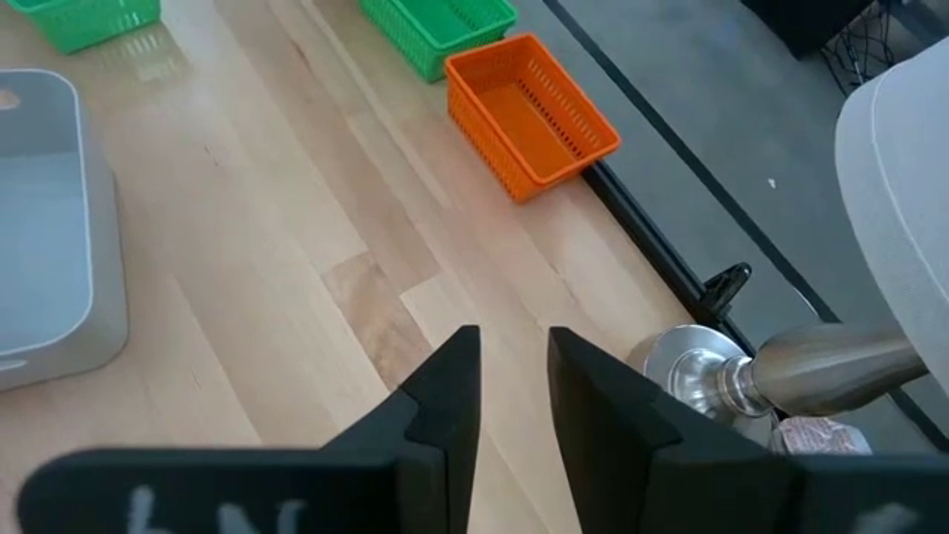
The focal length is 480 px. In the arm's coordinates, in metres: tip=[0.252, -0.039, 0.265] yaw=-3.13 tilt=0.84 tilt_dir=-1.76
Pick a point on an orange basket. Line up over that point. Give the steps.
Orange basket: pixel (531, 123)
Where the gripper would land: (406, 457)
Offset right in the image ≈ 0.112 m
Offset up in the image ≈ 0.335 m
Image right, in the arm's axes = (cos(yaw), sin(yaw)) = (cos(-3.13), sin(-3.13)) = (-1.000, -0.012)
Image up, in the arm's axes = (-sin(yaw), cos(yaw)) = (0.012, -1.000)
Move = offset right × image right + offset up × image up = 0.112 × (-1.000, -0.012) + 0.335 × (0.012, -1.000) = (-0.108, -0.336) m
New position = tip + move = (0.252, -0.039) + (-0.108, -0.336) = (0.144, -0.375) m
Length of the move = √((-0.108)² + (-0.336)²) = 0.353 m
Lined up before the move (within 0.02 m)? 0.353 ≥ 0.02, so no
